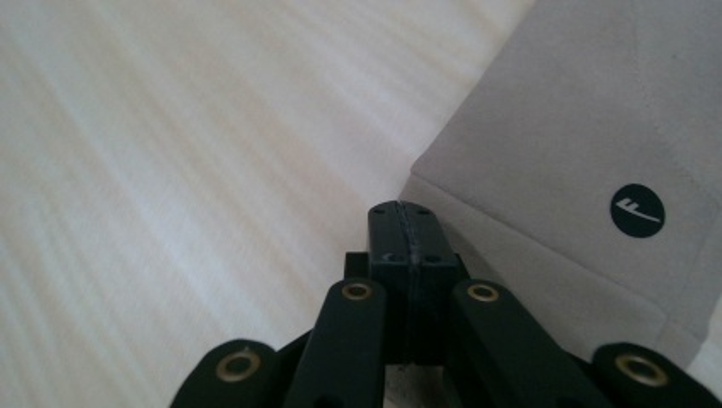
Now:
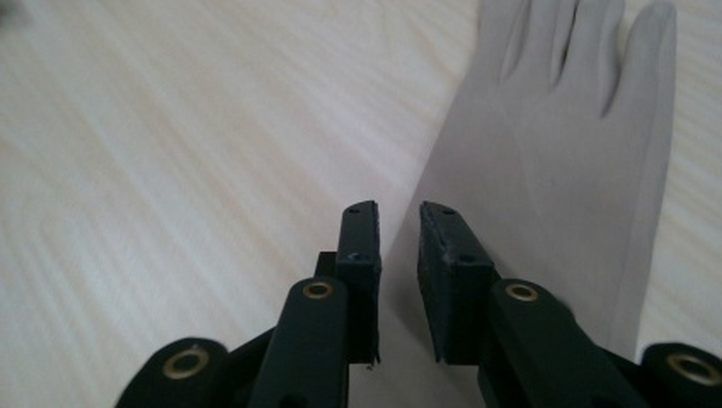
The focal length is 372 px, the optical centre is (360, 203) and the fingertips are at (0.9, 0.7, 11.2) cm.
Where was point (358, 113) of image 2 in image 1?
[370, 69]
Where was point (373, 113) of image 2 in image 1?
[389, 69]
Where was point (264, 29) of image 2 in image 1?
out of view
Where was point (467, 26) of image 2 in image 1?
out of view
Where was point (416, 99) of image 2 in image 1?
[441, 50]
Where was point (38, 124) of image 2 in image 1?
out of view
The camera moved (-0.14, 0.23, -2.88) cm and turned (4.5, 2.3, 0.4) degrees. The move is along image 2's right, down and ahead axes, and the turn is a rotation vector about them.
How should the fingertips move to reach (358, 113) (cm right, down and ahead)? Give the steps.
Match in image 1: (370, 69)
Lens distortion: small
With the camera's turn undone = (370, 69) rotated by (-4.5, -2.3, -0.4) degrees = (354, 101)
Shift in y = 101 − 113 = -12 px
Pixels from centre = 101 − 203 = -102 px
Depth = (focal length × move down − pixels from centre × move ahead) / shift = (372 × 0.23 − (-102) × (-2.88)) / (-12) = (85.56 − 293.76) / (-12) = -208.2 / (-12) = 17.3 cm
Right of the camera = (x − centre x) × depth / focal length = (358 − 360) × 17.3 / 372 = -0.1 cm
Down from the camera = (y − centre y) × depth / focal length = (113 − 203) × 17.3 / 372 = -4.2 cm
Offset = (right, down, depth) − fingertips = (-0.1, -4.2, 17.3) − (0.9, 0.7, 11.2) = (-1.0, -4.9, 6.1) cm
If I closed now, would that point be between the fingertips? no
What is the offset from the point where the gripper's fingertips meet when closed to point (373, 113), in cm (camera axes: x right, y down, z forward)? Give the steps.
Match in image 1: (389, 69)
Lens distortion: small
With the camera's turn undone = (389, 69) rotated by (-4.5, -2.3, -0.4) degrees = (373, 101)
Shift in y = 101 − 113 = -12 px
Pixels from centre = 101 − 203 = -102 px
Depth = (focal length × move down − pixels from centre × move ahead) / shift = (372 × 0.23 − (-102) × (-2.88)) / (-12) = (85.56 − 293.76) / (-12) = -208.2 / (-12) = 17.3 cm
Right of the camera = (x − centre x) × depth / focal length = (373 − 360) × 17.3 / 372 = 0.6 cm
Down from the camera = (y − centre y) × depth / focal length = (113 − 203) × 17.3 / 372 = -4.2 cm
Offset = (right, down, depth) − fingertips = (0.6, -4.2, 17.3) − (0.9, 0.7, 11.2) = (-0.3, -4.9, 6.1) cm
If I closed now, would that point be between the fingertips? no
